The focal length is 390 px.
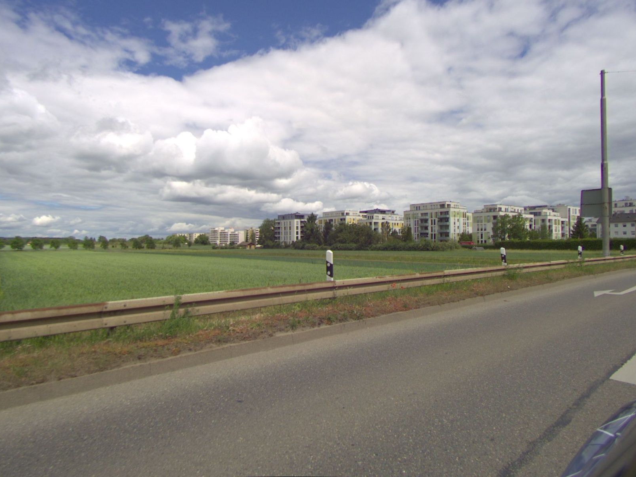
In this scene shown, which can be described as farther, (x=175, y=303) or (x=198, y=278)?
(x=198, y=278)

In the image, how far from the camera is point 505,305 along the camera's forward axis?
9081 millimetres

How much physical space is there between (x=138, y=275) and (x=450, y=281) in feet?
69.0

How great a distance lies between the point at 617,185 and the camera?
71.6ft

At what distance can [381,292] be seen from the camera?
828 centimetres

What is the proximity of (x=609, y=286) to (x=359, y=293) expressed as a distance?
9920 millimetres

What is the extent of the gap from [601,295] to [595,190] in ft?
48.5

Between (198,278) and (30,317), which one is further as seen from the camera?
(198,278)

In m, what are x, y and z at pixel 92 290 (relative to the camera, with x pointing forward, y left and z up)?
(17.50, 10.37, -2.31)

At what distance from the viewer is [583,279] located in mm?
14904

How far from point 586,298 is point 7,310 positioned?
15.8 meters

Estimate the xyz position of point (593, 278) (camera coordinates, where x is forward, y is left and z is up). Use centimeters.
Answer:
(1514, -1002, -141)

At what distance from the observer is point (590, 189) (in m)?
23.1

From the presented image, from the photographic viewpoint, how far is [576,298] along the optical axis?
10323 mm

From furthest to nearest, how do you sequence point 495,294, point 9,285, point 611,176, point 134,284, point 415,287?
point 611,176 > point 9,285 > point 134,284 > point 495,294 > point 415,287

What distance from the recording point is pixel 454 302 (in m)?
8.63

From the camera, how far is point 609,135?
22021 millimetres

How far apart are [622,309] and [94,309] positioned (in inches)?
523

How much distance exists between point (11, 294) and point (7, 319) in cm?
875

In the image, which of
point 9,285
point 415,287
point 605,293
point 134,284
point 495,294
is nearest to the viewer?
point 415,287

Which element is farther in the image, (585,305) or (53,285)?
(53,285)

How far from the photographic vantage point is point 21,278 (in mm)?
23529

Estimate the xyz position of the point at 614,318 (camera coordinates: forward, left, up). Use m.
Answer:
(7.80, -5.54, -1.45)
